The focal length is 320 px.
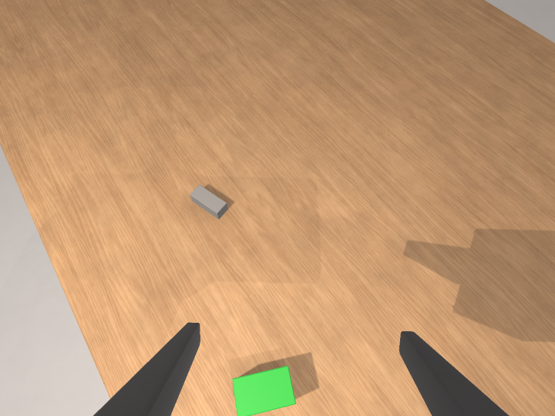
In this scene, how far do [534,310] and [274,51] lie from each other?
69.8 centimetres

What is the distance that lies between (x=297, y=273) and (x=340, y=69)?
48.1 cm

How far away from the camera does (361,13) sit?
0.826m

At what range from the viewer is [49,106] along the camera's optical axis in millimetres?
632

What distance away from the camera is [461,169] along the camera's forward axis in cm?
60.7

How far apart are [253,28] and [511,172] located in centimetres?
63.9

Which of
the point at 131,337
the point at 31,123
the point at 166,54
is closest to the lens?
the point at 131,337

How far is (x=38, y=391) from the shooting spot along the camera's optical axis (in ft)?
3.547

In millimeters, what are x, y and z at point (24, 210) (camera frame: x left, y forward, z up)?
(1088, 1386, -12)

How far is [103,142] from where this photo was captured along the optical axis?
597 mm

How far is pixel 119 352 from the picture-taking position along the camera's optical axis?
0.436 meters

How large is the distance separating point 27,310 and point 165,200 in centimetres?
106.1

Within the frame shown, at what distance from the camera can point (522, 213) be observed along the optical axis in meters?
0.568

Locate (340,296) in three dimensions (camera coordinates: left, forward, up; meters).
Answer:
(-0.094, 0.485, -0.134)

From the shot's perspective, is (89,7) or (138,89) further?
(89,7)

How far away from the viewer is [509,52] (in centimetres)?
77.9

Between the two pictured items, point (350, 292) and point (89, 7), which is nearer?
point (350, 292)
